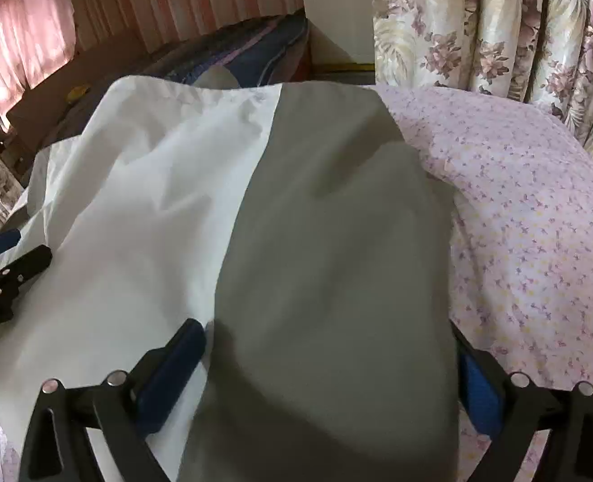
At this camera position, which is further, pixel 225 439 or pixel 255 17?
pixel 255 17

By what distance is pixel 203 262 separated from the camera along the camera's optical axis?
0.140m

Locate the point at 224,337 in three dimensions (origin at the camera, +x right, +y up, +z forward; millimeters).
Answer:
(-32, -42, 114)

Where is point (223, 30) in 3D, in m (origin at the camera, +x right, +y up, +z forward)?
(-0.757, 2.026, 2.058)

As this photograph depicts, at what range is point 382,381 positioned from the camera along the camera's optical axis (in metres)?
0.086

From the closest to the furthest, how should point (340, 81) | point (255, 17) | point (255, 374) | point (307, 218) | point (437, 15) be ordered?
point (255, 374) → point (307, 218) → point (437, 15) → point (340, 81) → point (255, 17)

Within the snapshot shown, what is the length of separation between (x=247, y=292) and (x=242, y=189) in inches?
2.62

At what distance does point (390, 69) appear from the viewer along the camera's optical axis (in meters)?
0.349

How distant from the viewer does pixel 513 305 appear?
0.381 ft

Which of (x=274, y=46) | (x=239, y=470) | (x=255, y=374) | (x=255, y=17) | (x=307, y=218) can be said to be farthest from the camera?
(x=255, y=17)

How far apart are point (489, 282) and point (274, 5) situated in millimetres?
3137

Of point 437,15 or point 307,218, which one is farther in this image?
point 437,15

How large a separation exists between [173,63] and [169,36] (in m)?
1.735

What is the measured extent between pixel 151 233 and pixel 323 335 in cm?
11.3

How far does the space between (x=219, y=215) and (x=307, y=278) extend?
7.0 cm

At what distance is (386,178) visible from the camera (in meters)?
0.136

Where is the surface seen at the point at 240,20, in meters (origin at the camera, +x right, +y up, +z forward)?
(-0.654, 2.356, 2.251)

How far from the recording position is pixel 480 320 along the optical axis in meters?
0.117

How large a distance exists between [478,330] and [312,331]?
87mm

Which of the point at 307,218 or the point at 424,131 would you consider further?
the point at 424,131

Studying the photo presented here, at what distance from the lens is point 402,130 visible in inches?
8.82

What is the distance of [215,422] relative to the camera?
0.092 meters

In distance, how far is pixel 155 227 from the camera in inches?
5.90
